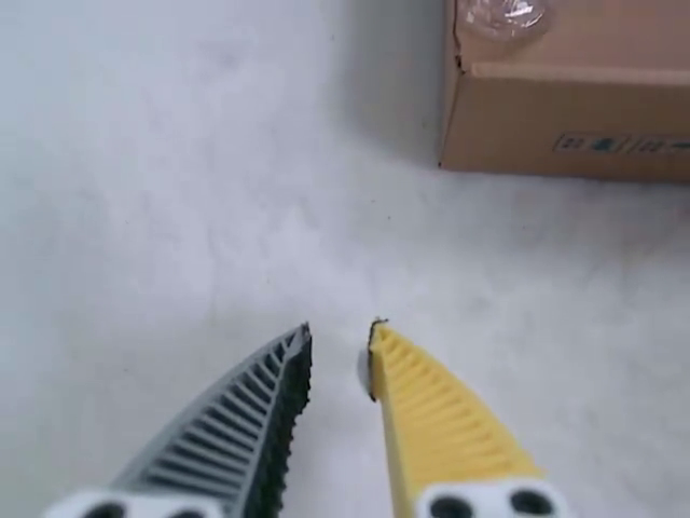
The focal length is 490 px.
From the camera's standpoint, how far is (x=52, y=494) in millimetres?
151

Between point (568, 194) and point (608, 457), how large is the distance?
86 mm

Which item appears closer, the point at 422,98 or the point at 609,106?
the point at 609,106

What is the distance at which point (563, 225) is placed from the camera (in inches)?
6.69

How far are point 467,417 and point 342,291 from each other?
7.5cm

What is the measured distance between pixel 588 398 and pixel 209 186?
0.484 ft

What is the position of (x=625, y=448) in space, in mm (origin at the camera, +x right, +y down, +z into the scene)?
(84, 57, 147)

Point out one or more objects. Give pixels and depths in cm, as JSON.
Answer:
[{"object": "brown cardboard box", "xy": [562, 108], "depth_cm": 13.8}]

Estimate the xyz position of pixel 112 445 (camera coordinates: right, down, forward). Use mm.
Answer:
(-74, 59, 155)

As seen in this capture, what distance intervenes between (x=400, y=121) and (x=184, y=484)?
146 mm

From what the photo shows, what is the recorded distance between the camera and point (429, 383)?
110 millimetres

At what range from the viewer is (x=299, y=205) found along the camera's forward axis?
0.177m

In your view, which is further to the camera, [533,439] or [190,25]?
[190,25]

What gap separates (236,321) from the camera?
0.165 meters

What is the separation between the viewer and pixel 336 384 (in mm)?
157

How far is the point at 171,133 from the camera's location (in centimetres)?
19.0

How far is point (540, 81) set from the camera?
0.424 ft

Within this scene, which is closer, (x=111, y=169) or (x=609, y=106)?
(x=609, y=106)
